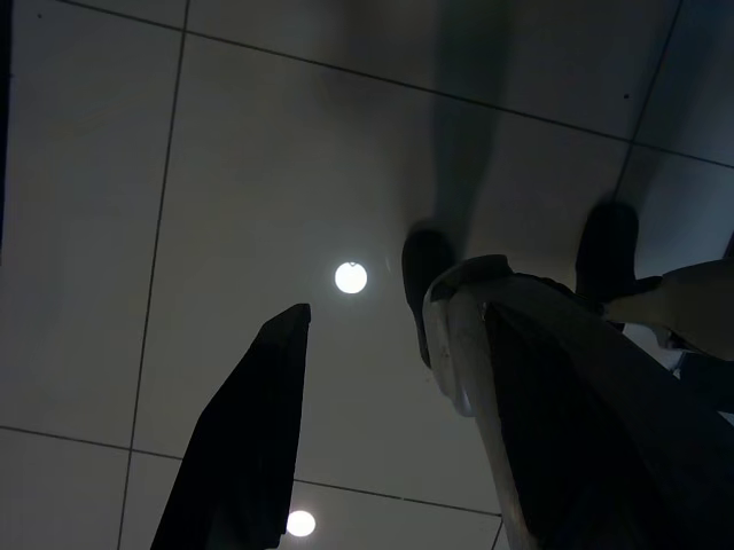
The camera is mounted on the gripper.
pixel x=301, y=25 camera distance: 534 millimetres
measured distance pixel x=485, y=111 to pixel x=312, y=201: 236 millimetres
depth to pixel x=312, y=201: 582 millimetres
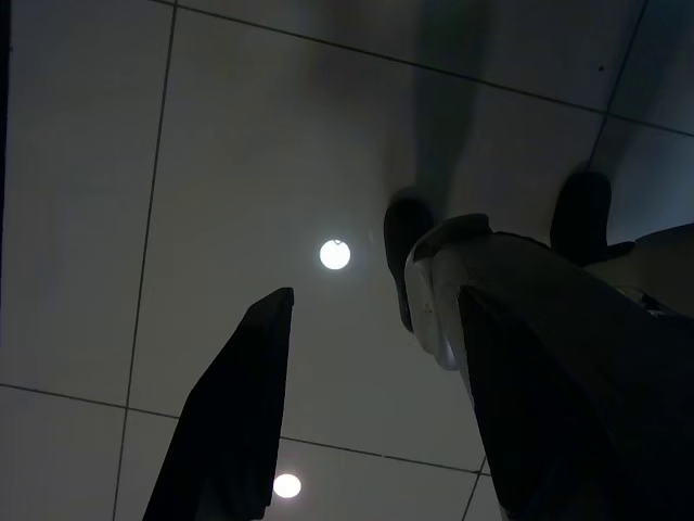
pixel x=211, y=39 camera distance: 533 millimetres
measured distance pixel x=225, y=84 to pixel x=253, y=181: 124 millimetres
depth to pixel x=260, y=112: 555 millimetres
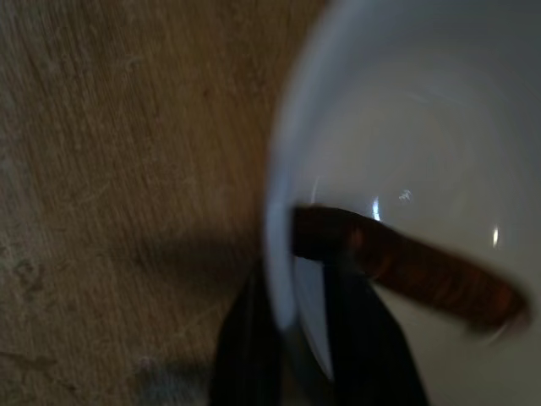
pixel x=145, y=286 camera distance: 121 millimetres
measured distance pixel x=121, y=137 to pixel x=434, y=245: 117 millimetres
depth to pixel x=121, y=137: 121 millimetres
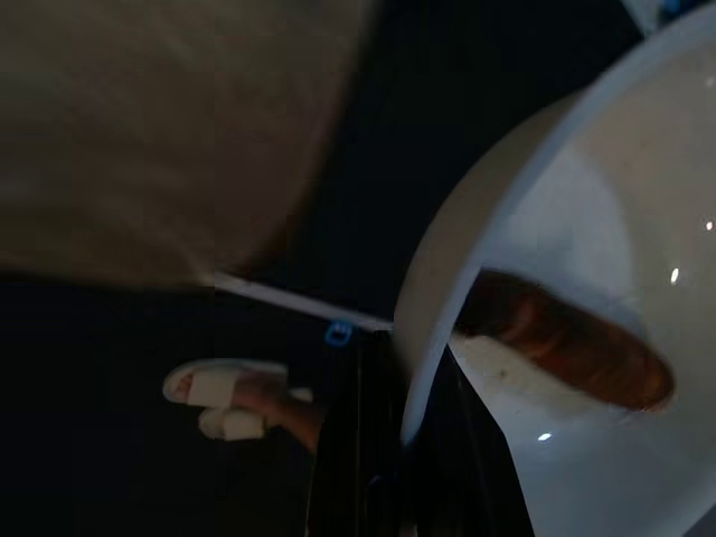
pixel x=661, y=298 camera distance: 155 millimetres
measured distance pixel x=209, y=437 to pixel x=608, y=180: 825 millimetres
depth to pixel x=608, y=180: 130 millimetres
